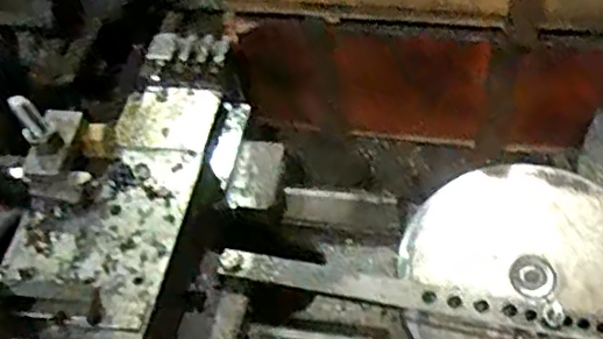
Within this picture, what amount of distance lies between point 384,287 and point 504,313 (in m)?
0.083

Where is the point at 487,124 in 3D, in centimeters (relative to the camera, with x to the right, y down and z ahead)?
(18.8, -4.6, 66.1)

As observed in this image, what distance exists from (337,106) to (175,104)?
22.4 centimetres

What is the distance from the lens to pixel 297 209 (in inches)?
21.17

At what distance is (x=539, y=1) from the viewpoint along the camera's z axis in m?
0.525

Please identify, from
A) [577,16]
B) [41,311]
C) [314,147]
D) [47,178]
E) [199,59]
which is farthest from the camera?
[314,147]

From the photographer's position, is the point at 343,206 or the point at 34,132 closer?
the point at 34,132

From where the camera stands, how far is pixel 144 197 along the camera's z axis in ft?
1.559

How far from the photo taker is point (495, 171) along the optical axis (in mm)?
522

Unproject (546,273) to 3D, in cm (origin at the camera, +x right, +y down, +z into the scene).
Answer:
(17.4, 7.4, 45.8)

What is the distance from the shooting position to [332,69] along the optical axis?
2.333 ft

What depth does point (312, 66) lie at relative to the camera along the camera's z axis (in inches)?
28.46

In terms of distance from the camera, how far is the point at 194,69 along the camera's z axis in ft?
1.933

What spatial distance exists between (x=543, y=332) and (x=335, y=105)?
388 millimetres

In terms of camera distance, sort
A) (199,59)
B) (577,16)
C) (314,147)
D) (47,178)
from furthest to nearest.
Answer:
(314,147) > (199,59) > (577,16) > (47,178)

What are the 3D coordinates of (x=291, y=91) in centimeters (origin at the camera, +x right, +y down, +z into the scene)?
(-1.1, -8.9, 76.4)

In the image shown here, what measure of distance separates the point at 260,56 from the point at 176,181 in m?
0.297

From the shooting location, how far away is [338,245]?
0.546 metres

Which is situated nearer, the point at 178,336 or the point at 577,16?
the point at 178,336

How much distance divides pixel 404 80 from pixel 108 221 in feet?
1.110

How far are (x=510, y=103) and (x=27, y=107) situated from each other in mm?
421

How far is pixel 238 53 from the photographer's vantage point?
73.8 centimetres
